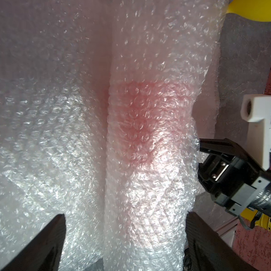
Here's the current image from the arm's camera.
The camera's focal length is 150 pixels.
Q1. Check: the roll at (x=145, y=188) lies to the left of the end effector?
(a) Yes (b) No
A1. (b)

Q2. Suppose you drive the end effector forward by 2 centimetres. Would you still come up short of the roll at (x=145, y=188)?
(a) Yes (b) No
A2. (a)

